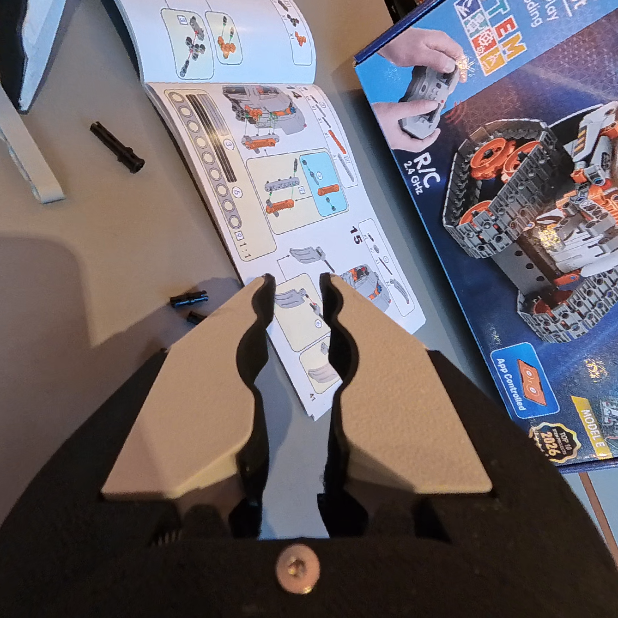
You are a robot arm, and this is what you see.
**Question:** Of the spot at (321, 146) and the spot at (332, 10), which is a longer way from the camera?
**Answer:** The spot at (332, 10).

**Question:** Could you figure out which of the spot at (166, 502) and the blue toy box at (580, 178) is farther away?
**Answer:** The blue toy box at (580, 178).

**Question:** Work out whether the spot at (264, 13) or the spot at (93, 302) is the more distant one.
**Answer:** The spot at (264, 13).

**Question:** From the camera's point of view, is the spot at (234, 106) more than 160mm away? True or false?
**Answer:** True.

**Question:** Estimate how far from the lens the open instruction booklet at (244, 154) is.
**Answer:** Around 196mm.

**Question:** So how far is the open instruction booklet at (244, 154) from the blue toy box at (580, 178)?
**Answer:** Around 195mm.

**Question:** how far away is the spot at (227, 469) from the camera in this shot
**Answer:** Around 68mm.

